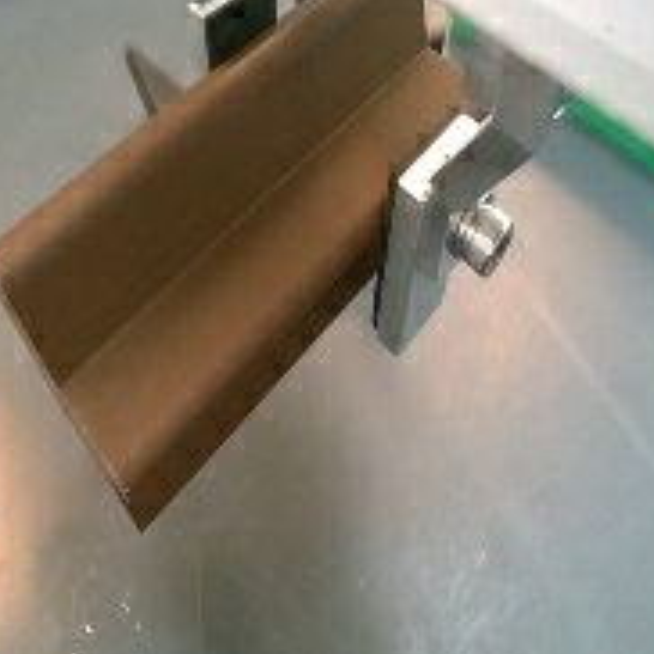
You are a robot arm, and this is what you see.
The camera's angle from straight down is 37°.
